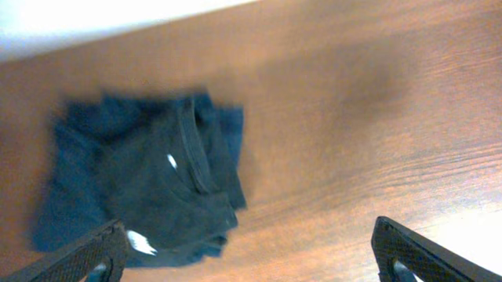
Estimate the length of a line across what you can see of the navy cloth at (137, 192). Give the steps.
Physical size ≈ 26.3 cm
Endpoints: (136, 100), (139, 266)
Size in the image = √((139 − 136)² + (266 − 100)²) = 166 px
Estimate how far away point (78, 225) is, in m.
0.373
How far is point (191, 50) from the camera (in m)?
0.477
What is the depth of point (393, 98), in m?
0.449
